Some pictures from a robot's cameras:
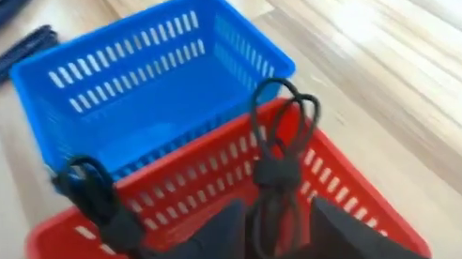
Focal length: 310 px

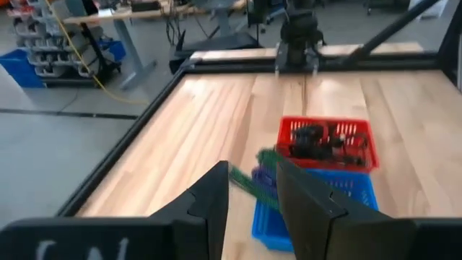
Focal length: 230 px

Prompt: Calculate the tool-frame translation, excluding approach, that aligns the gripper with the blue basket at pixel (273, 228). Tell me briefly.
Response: 4.9 cm to the right and 19.8 cm down, roughly.

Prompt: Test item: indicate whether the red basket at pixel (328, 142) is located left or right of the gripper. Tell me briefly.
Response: Hmm, right.

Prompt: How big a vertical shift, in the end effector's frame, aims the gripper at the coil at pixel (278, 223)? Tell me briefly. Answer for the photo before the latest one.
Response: Looks like 2.6 cm down.

